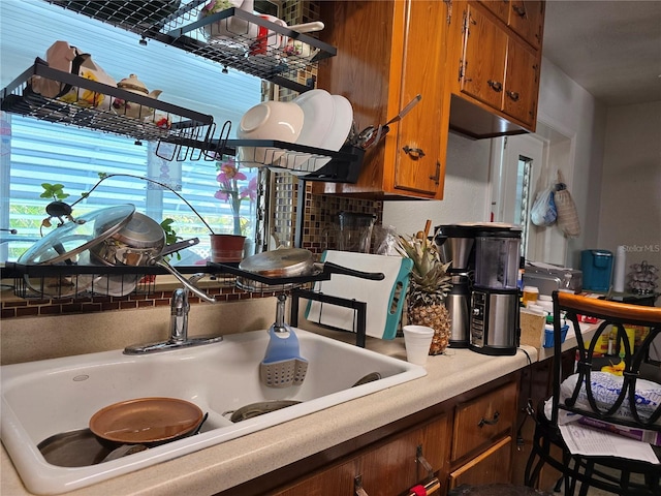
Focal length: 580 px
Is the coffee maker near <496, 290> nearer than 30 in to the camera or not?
No
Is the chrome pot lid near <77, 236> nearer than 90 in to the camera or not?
Yes
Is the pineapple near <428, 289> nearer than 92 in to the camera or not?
Yes
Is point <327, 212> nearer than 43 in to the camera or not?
No
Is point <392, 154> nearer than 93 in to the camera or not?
Yes
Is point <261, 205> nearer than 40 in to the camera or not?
No
